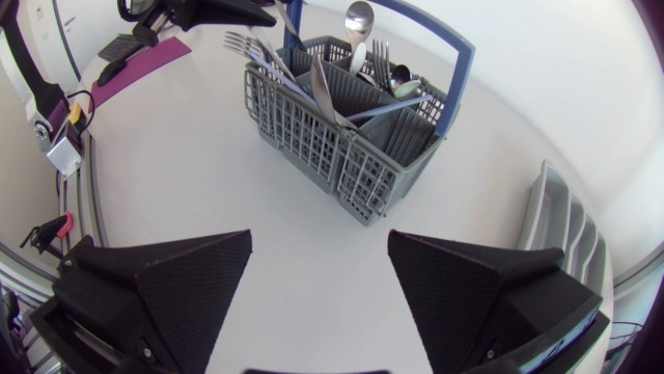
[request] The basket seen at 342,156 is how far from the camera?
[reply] 21.5 centimeters.
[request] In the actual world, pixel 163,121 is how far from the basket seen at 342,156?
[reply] I get 35.1 centimeters.
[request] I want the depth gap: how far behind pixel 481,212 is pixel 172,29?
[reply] Pixel 172,29 is 38.9 centimeters farther back.
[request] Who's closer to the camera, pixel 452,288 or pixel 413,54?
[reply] Pixel 452,288, it seems.
